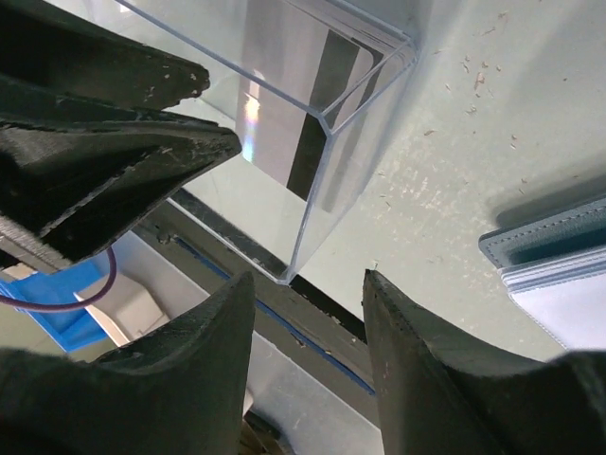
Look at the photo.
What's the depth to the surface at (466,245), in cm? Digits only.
18.6
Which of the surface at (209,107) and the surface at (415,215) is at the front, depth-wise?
surface at (415,215)
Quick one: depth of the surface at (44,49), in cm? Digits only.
14.9
